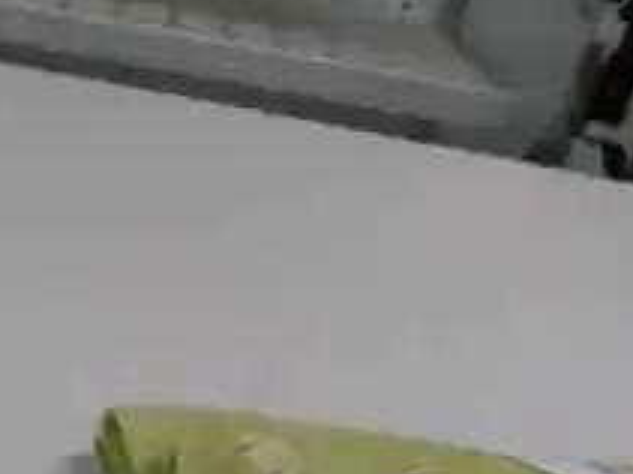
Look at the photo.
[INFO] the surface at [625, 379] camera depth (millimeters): 380
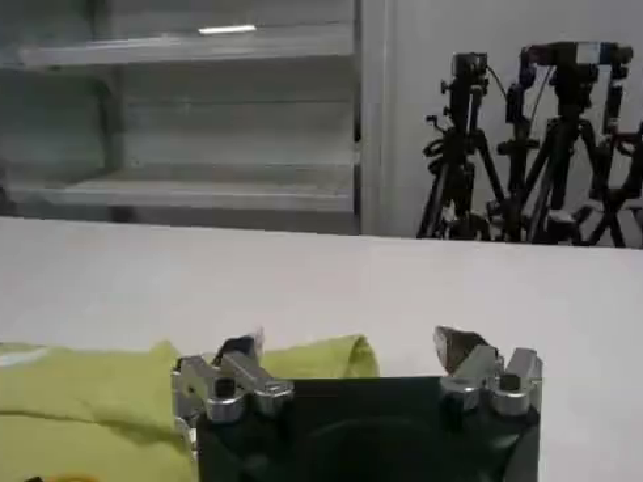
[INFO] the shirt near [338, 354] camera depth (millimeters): 315
